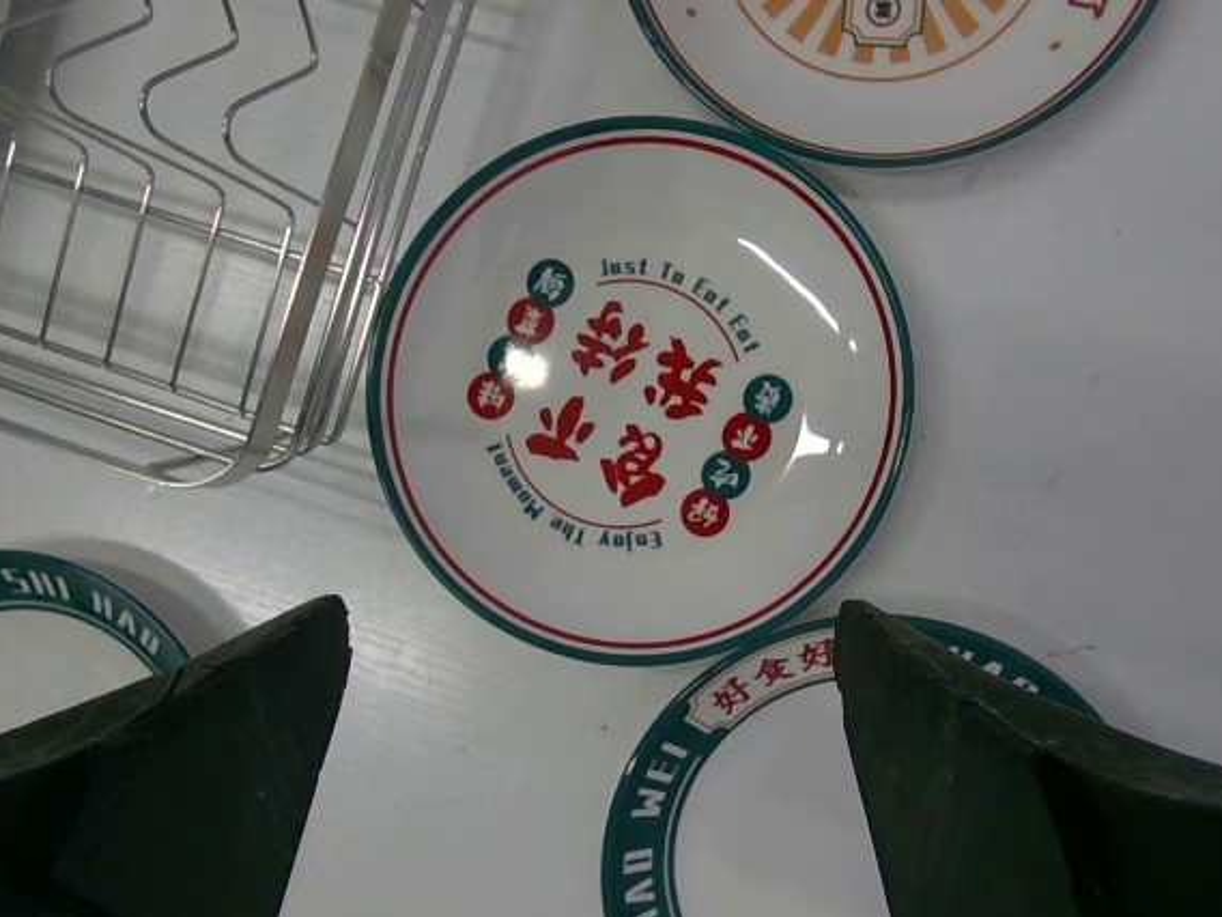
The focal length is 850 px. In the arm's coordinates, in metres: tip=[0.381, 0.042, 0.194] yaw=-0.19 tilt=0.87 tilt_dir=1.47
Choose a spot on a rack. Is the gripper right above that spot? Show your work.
Rack: at (162, 194)
Where the gripper would land: (658, 555)
Gap right in the image ≈ -0.205 m
Gap up in the image ≈ 0.149 m
Image right, in the arm's axes = (cos(yaw), sin(yaw)) = (cos(-0.19), sin(-0.19)) = (0.982, -0.189)
Image up, in the arm's axes = (-sin(yaw), cos(yaw)) = (0.189, 0.982)
Move = gap right × image right + gap up × image up = -0.205 × (0.982, -0.189) + 0.149 × (0.189, 0.982) = (-0.173, 0.185) m
Target = tip + move = (0.381, 0.042) + (-0.173, 0.185) = (0.208, 0.227) m
Distance to move = √((-0.173)² + 0.185²) = 0.253 m
Lined up (within 0.02 m)? 0.253 ≥ 0.02, so no
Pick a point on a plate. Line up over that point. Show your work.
Plate: at (640, 388)
Where the gripper would land: (658, 555)
Gap right in the image ≈ -0.006 m
Gap up in the image ≈ 0.064 m
Image right, in the arm's axes = (cos(yaw), sin(yaw)) = (cos(-0.19), sin(-0.19)) = (0.982, -0.189)
Image up, in the arm's axes = (-sin(yaw), cos(yaw)) = (0.189, 0.982)
Move = gap right × image right + gap up × image up = -0.006 × (0.982, -0.189) + 0.064 × (0.189, 0.982) = (0.006, 0.064) m
Target = tip + move = (0.381, 0.042) + (0.006, 0.064) = (0.387, 0.106) m
Distance to move = √(0.006² + 0.064²) = 0.064 m
Lined up before moving (within 0.02 m)? 0.064 ≥ 0.02, so no
